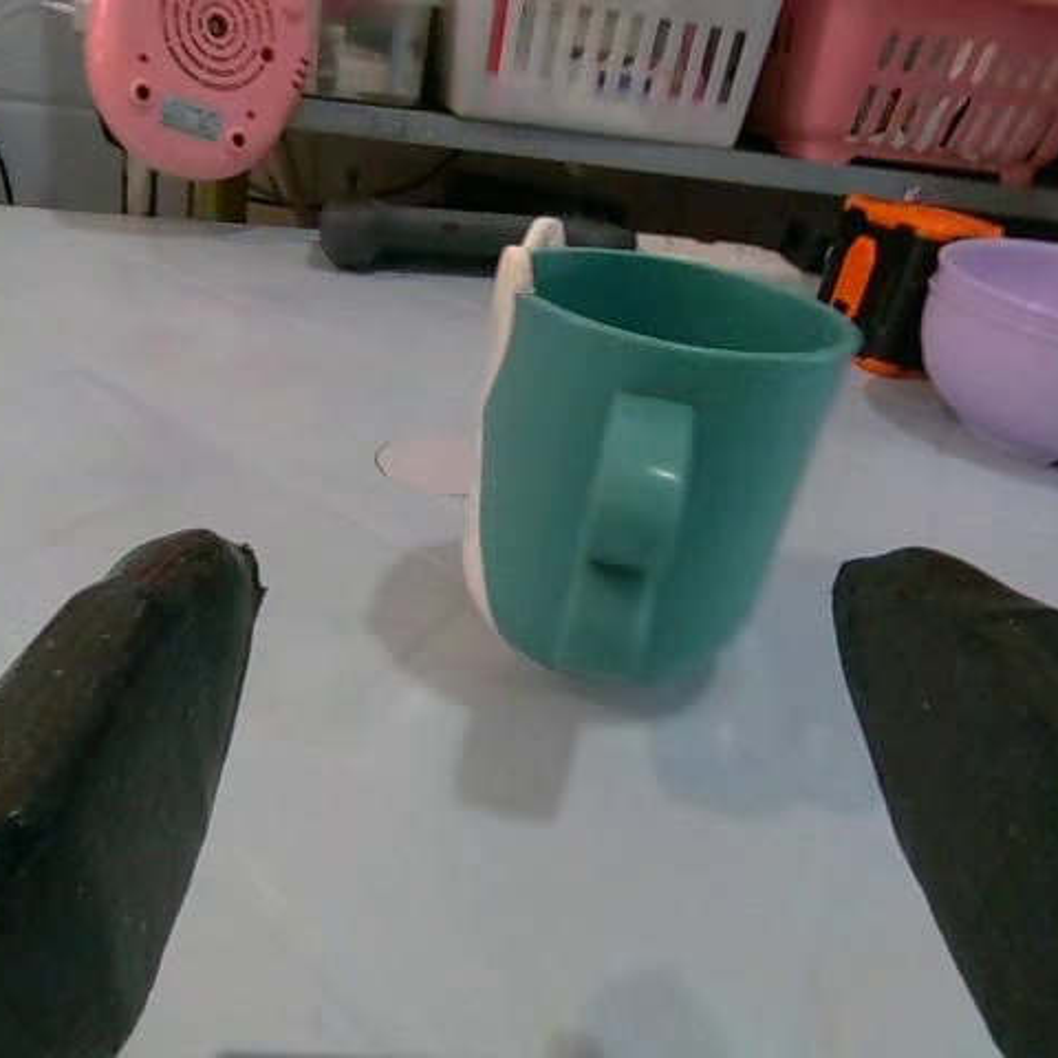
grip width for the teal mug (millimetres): 73
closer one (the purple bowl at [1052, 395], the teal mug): teal mug
